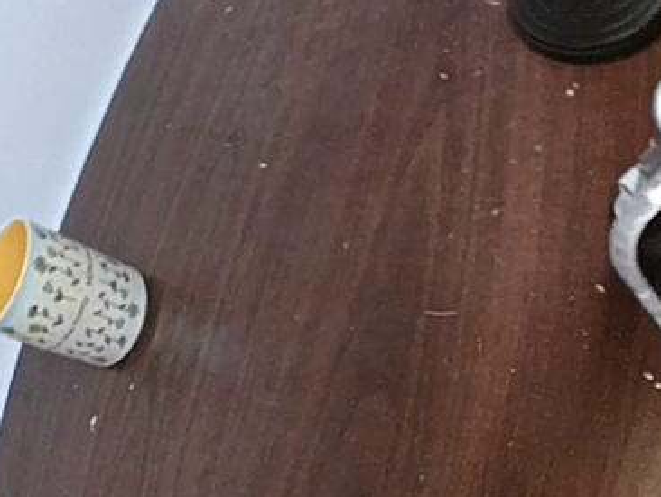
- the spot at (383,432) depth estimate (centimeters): 32.0
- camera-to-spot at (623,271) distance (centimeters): 15.1
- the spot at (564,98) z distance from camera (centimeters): 33.1
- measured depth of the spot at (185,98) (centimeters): 56.2
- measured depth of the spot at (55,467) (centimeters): 47.9
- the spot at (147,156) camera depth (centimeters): 56.1
